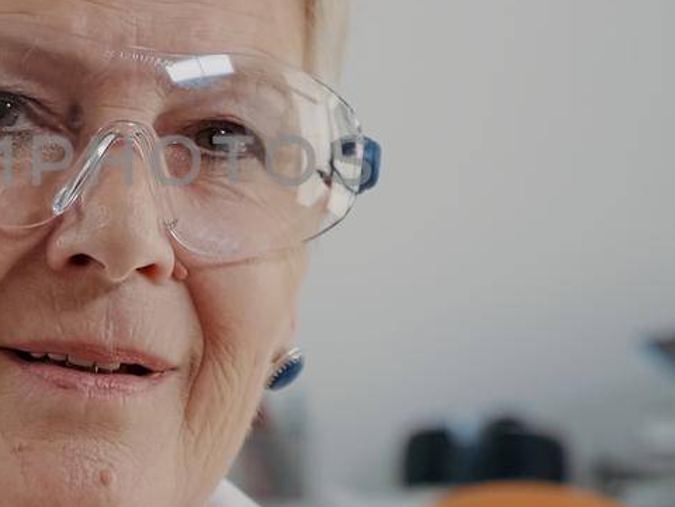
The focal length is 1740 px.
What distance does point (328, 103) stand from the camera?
3.41ft

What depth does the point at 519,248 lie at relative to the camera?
314cm

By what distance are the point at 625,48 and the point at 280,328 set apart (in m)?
2.22

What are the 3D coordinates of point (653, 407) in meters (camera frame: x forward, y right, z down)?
(3.17, 0.53, 0.26)

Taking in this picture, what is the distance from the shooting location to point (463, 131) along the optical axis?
3.13m

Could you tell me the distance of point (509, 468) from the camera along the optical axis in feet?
9.66

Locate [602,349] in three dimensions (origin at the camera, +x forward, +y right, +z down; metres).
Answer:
(3.16, 0.45, 0.16)

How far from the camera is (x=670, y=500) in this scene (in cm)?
278

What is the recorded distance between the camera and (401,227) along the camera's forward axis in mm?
3117

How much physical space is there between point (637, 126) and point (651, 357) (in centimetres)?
40

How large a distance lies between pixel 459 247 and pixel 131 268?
2.25 m

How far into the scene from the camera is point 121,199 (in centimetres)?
91

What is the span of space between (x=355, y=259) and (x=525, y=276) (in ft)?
0.97

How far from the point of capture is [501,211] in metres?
3.14

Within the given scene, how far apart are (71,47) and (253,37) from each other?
0.12 m

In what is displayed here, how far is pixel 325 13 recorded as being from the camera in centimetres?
107

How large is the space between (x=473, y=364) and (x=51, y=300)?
227cm

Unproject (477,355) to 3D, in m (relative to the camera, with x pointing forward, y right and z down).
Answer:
(3.14, 0.24, 0.18)
